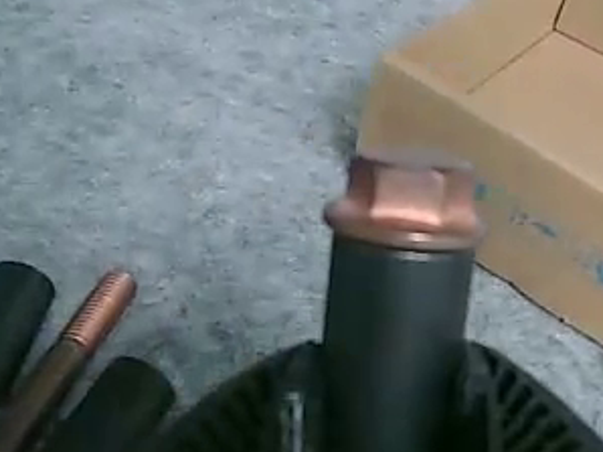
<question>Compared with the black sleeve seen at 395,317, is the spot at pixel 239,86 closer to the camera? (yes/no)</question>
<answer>No</answer>
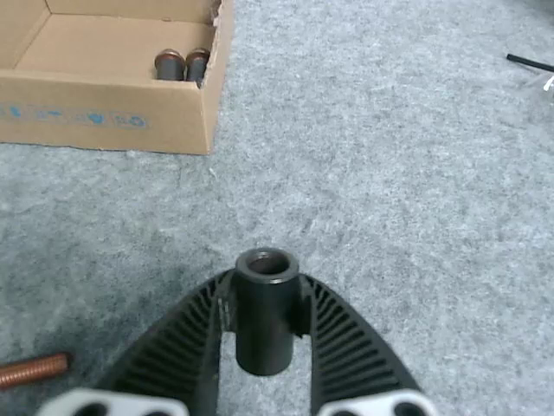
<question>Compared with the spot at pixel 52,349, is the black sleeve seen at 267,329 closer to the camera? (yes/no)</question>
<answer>Yes</answer>
